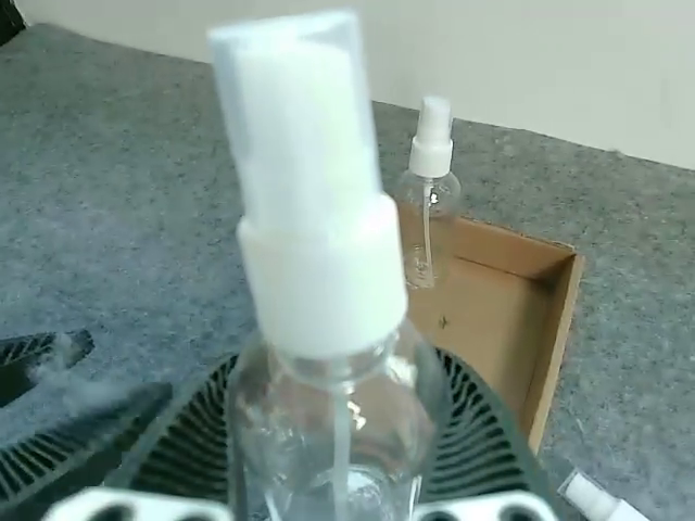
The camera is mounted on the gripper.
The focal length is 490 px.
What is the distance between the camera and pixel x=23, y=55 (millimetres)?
579 millimetres from the camera.
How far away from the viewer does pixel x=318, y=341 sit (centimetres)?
Pixel x=318, y=341 sits about 9 centimetres away.
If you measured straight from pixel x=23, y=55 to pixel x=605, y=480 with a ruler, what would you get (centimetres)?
It's about 72 centimetres.
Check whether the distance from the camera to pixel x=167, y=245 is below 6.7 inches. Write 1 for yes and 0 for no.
0
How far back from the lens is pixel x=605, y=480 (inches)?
It's about 11 inches away.
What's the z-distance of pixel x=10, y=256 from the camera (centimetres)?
Close to 40 centimetres.
